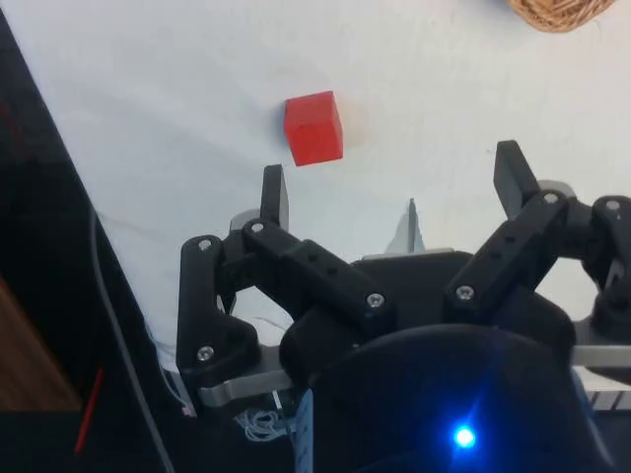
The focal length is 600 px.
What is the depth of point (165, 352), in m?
0.936
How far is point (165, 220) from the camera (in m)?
0.736
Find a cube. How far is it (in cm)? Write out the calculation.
Pixel: (314, 129)
Opposite edges: (306, 96), (319, 162)
Apparent size = √((319 - 306)² + (162 - 96)²) = 67 px
True size ≈ 6.8 cm
Distance = focal length · true size / apparent size = 600 · 6.8 / 67 = 60.9 cm
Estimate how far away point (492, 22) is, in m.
0.547
